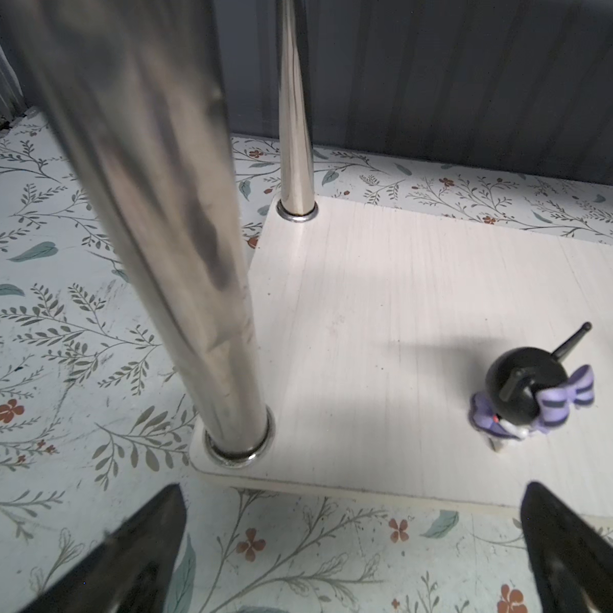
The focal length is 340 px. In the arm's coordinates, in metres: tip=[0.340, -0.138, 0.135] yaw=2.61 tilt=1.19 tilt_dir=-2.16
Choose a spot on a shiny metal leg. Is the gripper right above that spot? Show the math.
Shiny metal leg: pixel (122, 60)
Going straight down, the gripper lands at: (319, 566)
Gap right in the picture ≈ -0.041 m
Gap up in the picture ≈ 0.028 m
Picture right, in the arm's axes = (cos(yaw), sin(yaw)) = (cos(2.61), sin(2.61)) = (-0.862, 0.507)
Picture up, in the arm's axes = (-sin(yaw), cos(yaw)) = (-0.507, -0.862)
Move = gap right · picture right + gap up · picture up = -0.041 · (-0.862, 0.507) + 0.028 · (-0.507, -0.862) = (0.021, -0.045) m
Target = tip + move = (0.340, -0.138) + (0.021, -0.045) = (0.361, -0.183) m
Distance to move = √(0.021² + (-0.045)²) = 0.050 m
Lined up (within 0.02 m)? 0.050 ≥ 0.02, so no
